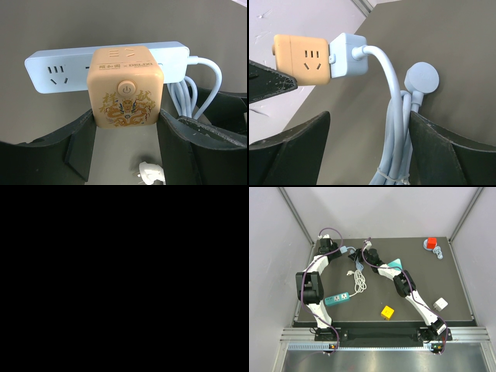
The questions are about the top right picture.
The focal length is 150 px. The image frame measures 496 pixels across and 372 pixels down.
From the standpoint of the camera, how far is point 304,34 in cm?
43.3

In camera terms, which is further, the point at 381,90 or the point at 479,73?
the point at 381,90

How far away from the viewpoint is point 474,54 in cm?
16.5

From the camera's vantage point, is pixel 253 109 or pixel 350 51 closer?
pixel 350 51

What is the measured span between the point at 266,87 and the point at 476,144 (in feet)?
0.565

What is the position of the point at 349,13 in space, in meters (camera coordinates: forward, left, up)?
(0.462, 0.072, 0.248)

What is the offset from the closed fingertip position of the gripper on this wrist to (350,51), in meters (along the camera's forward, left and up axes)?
(0.002, 0.018, 0.062)

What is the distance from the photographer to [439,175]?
8.3cm

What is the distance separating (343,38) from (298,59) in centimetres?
5.5

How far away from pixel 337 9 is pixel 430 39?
33.8cm

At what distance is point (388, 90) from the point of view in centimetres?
22.6

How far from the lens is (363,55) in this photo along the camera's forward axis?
143 millimetres

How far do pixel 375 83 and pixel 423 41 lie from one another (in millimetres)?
99

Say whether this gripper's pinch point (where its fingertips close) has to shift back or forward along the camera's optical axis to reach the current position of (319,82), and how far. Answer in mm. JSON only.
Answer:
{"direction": "forward", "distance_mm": 26}

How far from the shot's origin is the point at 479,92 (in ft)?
0.468

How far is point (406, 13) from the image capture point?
0.298 m

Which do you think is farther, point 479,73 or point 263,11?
point 263,11

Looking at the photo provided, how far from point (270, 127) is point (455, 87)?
0.555 m

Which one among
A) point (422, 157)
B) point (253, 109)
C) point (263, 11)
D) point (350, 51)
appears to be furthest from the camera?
point (253, 109)

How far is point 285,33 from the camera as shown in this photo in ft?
1.352

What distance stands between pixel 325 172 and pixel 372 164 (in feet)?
0.302

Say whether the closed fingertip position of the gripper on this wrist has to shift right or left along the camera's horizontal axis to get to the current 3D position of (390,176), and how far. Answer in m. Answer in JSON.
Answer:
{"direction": "right", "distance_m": 0.018}

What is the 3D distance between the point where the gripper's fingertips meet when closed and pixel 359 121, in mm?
91

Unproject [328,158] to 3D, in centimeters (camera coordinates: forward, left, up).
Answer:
(24.2, 7.1, -10.4)

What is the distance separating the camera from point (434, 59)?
0.646 ft

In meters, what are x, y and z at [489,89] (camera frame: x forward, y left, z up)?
(0.138, -0.108, 0.004)

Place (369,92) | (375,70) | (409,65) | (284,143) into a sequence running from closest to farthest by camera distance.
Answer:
(284,143), (409,65), (369,92), (375,70)
